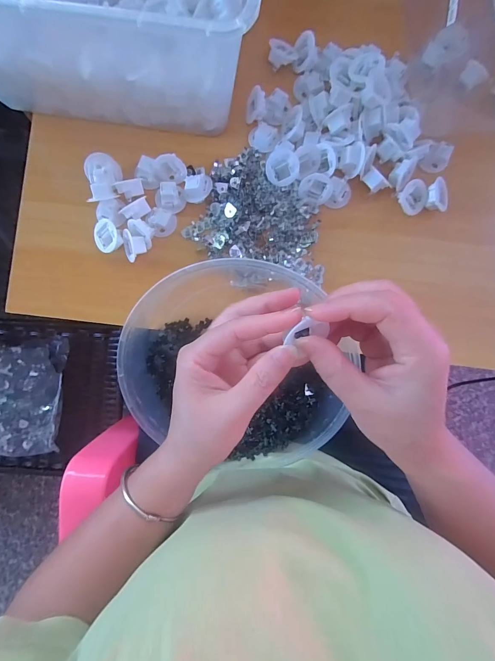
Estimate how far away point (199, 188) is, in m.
0.324
